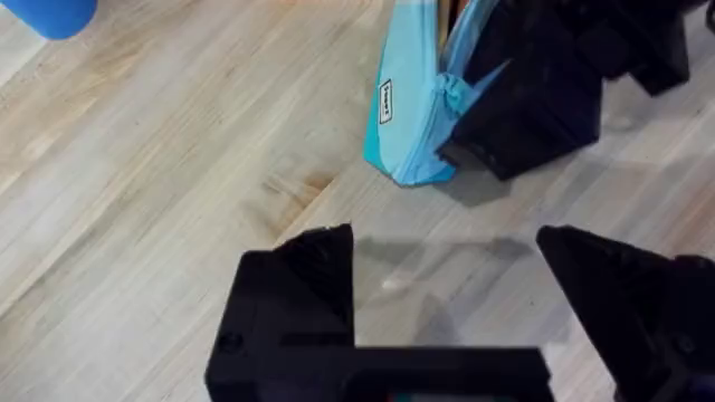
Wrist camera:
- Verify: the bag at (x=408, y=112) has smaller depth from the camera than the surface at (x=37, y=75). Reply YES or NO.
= YES
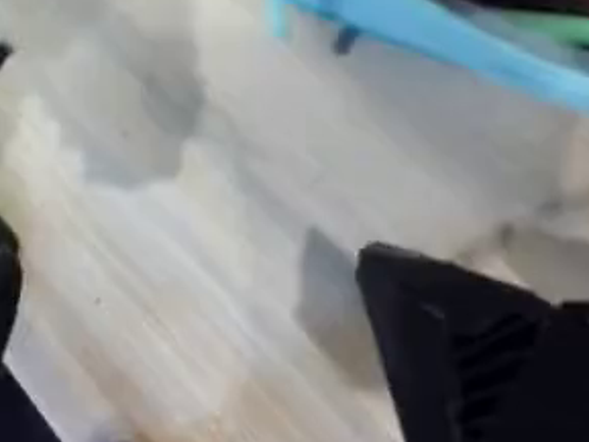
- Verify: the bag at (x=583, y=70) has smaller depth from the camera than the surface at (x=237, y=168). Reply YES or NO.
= YES
